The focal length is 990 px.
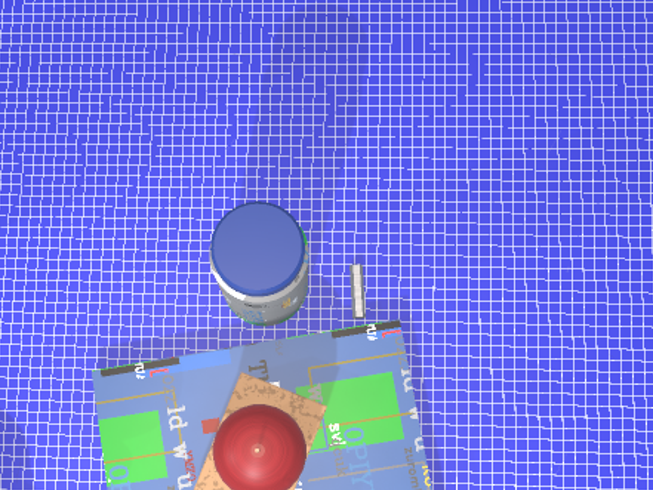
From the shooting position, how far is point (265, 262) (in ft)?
1.96

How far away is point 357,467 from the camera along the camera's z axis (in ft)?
2.23

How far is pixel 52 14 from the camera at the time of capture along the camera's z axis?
768 millimetres

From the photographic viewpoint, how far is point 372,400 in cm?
68.9

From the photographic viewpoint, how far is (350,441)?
2.238 feet

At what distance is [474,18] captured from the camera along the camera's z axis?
0.77 m

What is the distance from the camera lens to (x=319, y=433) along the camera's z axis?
68.3cm
